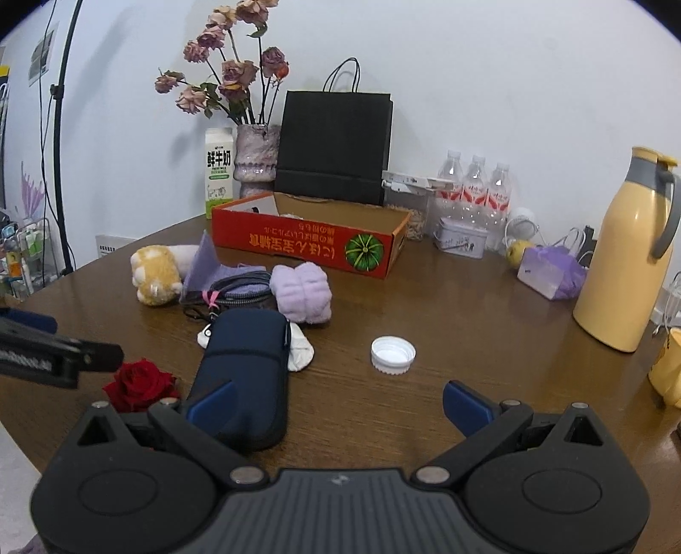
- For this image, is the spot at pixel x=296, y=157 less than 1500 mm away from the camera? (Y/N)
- Y
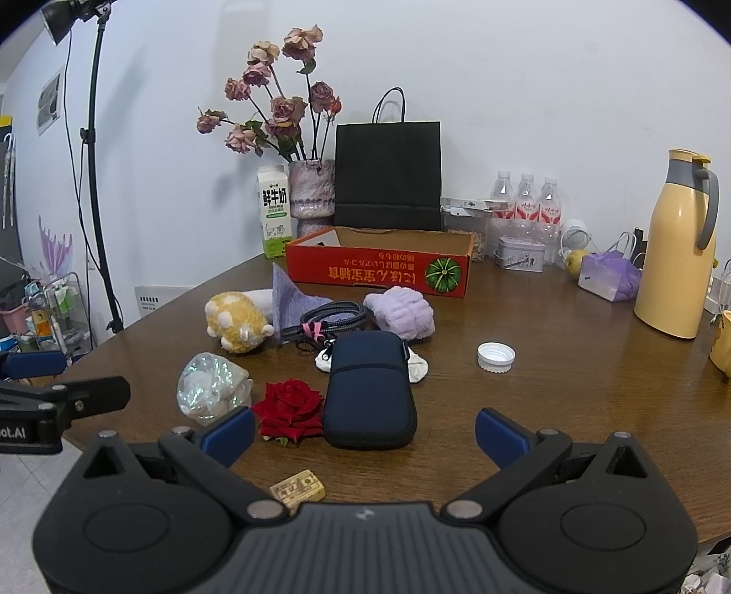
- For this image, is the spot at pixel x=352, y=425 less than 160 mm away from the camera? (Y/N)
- N
